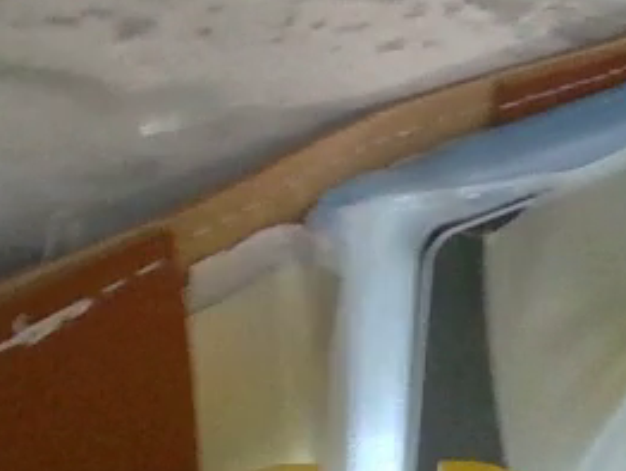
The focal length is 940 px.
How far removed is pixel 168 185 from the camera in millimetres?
81

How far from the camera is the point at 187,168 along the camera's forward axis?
0.082 metres

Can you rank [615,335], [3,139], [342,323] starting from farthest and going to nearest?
1. [615,335]
2. [342,323]
3. [3,139]

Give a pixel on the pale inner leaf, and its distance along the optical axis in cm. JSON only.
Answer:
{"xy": [369, 376], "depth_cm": 9.4}

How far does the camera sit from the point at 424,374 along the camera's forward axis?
0.313ft

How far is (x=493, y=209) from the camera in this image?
0.303 feet

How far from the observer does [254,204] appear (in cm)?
8.5

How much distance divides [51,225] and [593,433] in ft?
0.254

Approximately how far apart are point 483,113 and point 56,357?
0.052 m

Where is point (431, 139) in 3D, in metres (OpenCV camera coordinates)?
(0.012, -0.010, 0.097)

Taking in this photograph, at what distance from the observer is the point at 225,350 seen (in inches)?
3.34

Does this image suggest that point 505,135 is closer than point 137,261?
No

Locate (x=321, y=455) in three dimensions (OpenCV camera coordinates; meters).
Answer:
(0.001, 0.022, 0.098)

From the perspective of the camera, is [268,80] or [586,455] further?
[586,455]

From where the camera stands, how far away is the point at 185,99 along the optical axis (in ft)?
0.256

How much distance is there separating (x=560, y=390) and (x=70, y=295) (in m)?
0.063

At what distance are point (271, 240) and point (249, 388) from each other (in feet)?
0.045

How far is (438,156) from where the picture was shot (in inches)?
3.76
